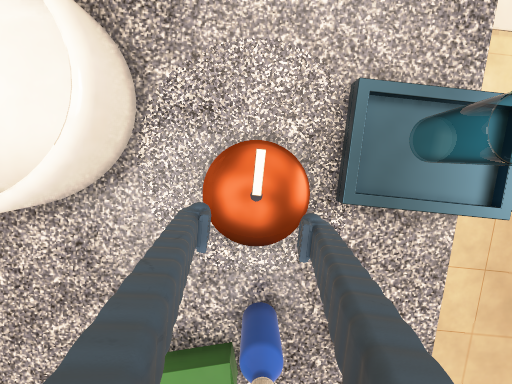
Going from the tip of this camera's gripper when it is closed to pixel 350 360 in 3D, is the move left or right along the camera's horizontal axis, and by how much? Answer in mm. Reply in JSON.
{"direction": "right", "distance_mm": 36}

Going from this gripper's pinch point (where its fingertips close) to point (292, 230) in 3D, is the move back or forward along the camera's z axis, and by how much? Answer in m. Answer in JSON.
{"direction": "forward", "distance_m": 0.170}

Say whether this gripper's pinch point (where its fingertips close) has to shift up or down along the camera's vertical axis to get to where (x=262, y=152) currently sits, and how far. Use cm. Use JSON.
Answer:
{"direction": "up", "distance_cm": 10.3}

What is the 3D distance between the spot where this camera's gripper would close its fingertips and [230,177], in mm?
168

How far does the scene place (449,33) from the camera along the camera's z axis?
18.10 inches

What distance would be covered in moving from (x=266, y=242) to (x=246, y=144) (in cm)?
16.7

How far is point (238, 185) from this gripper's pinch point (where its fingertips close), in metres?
0.159

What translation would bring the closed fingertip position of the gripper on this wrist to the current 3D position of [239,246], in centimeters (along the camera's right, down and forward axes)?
(-2.8, 5.6, 19.7)

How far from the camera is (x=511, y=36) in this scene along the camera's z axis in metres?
1.300

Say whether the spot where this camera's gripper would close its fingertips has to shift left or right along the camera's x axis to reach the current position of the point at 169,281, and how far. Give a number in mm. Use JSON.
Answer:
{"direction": "left", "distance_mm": 36}

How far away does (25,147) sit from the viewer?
469 mm

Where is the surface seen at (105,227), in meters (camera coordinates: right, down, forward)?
(-0.267, 0.063, 0.492)

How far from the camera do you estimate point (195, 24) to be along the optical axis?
1.492 ft

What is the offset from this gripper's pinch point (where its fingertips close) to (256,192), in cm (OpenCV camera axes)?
(0.3, -4.1, 14.0)

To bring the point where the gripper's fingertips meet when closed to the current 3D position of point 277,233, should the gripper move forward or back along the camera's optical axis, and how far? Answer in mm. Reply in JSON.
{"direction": "forward", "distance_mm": 165}

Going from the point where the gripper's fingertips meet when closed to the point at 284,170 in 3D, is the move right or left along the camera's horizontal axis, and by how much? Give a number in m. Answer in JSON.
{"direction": "right", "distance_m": 0.048}

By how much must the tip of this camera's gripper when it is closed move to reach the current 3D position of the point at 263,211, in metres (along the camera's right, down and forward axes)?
(0.014, -0.010, 0.152)

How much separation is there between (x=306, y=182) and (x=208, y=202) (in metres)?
0.166

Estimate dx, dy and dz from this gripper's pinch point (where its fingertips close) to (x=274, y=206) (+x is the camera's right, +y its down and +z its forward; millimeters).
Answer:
(32, -18, 152)

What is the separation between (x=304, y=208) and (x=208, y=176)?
0.551ft
